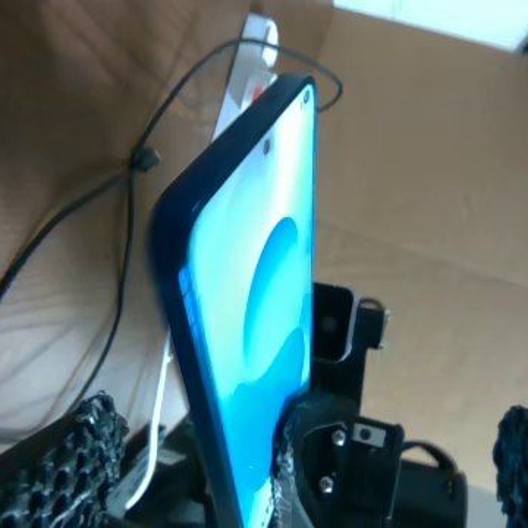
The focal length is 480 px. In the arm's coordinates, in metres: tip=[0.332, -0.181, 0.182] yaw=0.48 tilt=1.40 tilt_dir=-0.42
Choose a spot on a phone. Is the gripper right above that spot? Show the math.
Phone: pixel (231, 233)
Spot straight below the gripper: (210, 403)
Gap right in the image ≈ 0.032 m
Gap up in the image ≈ 0.013 m
Image right, in the arm's axes = (cos(yaw), sin(yaw)) = (cos(0.48), sin(0.48)) = (0.887, 0.462)
Image up, in the arm's axes = (-sin(yaw), cos(yaw)) = (-0.462, 0.887)
Move = gap right * image right + gap up * image up = 0.032 * (0.887, 0.462) + 0.013 * (-0.462, 0.887) = (0.022, 0.026) m
New position = tip + move = (0.332, -0.181) + (0.022, 0.026) = (0.354, -0.155) m
Length of the move = sqrt(0.022^2 + 0.026^2) = 0.034 m
Lined up (within 0.02 m)? 0.034 >= 0.02, so no
